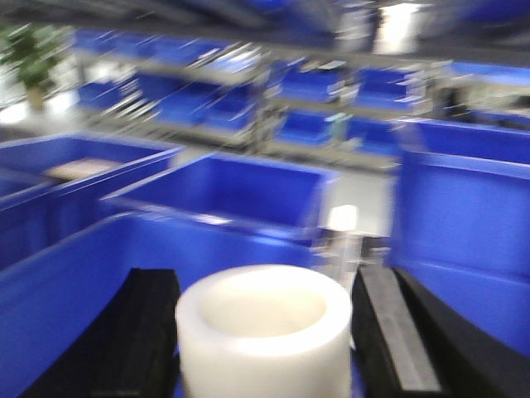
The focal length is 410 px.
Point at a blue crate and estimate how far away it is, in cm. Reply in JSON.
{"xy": [267, 198], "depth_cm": 105.1}
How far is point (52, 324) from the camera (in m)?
0.521
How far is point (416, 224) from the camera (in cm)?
60.6
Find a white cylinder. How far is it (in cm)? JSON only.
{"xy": [263, 329], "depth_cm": 11.5}
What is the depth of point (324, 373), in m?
0.095
